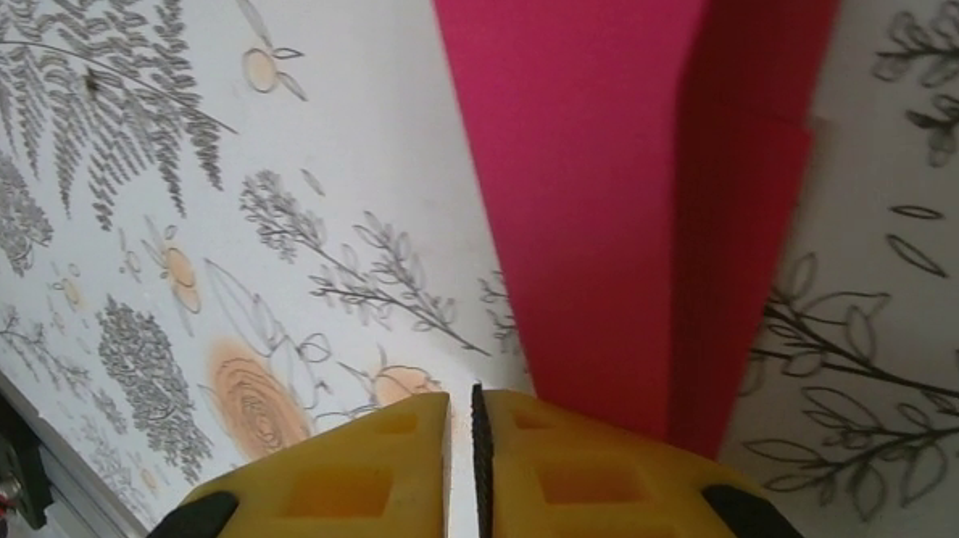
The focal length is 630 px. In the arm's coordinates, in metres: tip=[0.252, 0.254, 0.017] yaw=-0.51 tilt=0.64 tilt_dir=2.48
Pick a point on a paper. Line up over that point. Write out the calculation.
Paper: pixel (616, 36)
Going straight down, the gripper lands at: (498, 388)
Gap right in the picture ≈ 0.018 m
Gap up in the picture ≈ 0.057 m
Picture right, in the arm's axes = (cos(yaw), sin(yaw)) = (cos(-0.51), sin(-0.51)) = (0.873, -0.488)
Picture up, in the arm's axes = (-sin(yaw), cos(yaw)) = (0.488, 0.873)
Move = gap right × picture right + gap up × picture up = 0.018 × (0.873, -0.488) + 0.057 × (0.488, 0.873) = (0.044, 0.041) m
Target = tip + move = (0.252, 0.254) + (0.044, 0.041) = (0.296, 0.295) m
Length of the move = √(0.044² + 0.041²) = 0.060 m
Lined up before moving (within 0.02 m)? 0.060 ≥ 0.02, so no
